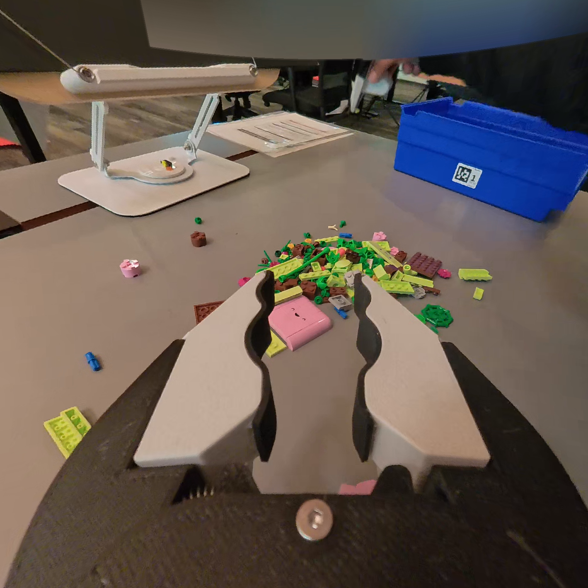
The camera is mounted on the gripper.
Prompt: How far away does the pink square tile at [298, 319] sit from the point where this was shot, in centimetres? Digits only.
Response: 26.6

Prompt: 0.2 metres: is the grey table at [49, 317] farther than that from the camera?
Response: yes

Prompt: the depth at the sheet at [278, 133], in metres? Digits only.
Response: 0.705

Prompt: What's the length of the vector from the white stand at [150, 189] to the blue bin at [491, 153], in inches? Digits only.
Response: 19.5

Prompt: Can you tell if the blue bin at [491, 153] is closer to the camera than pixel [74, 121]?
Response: yes

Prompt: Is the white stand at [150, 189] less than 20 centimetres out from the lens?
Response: no

